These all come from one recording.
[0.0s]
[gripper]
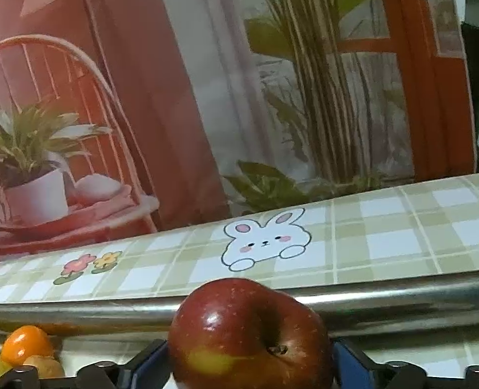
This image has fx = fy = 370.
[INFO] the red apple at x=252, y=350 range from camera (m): 0.11
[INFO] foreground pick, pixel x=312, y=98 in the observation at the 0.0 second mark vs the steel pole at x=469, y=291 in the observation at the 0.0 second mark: steel pole at x=469, y=291 in the observation at the 0.0 second mark
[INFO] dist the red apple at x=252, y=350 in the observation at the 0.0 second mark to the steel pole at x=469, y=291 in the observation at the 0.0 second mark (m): 0.11
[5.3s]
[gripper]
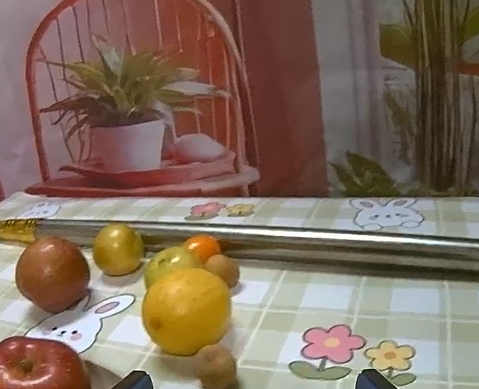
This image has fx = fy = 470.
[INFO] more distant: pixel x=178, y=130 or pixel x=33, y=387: pixel x=178, y=130
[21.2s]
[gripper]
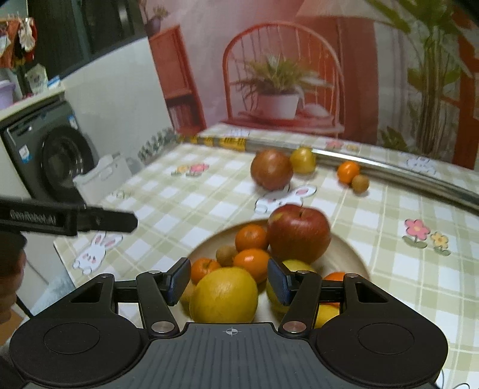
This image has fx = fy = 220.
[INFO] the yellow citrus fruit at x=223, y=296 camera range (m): 0.15
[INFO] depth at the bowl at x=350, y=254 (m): 0.20
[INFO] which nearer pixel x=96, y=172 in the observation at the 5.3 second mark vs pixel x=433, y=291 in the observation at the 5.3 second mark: pixel x=433, y=291 in the observation at the 5.3 second mark
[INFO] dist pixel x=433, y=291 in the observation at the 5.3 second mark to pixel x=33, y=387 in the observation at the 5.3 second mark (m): 0.28
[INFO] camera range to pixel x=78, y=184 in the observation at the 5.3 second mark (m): 0.85
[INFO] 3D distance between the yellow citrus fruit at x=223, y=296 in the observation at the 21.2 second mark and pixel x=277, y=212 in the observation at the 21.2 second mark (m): 0.10
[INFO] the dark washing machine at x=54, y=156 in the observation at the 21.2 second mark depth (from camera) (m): 1.06
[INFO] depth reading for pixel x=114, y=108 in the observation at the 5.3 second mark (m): 0.78
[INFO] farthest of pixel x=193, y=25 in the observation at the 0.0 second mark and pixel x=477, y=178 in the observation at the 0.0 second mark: pixel x=193, y=25 in the observation at the 0.0 second mark
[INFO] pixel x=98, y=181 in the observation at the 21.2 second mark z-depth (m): 1.04
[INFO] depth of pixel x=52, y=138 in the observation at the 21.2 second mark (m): 0.94
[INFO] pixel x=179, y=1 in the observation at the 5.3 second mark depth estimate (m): 0.68
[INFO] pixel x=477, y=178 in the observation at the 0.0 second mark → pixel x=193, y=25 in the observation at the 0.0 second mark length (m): 0.39
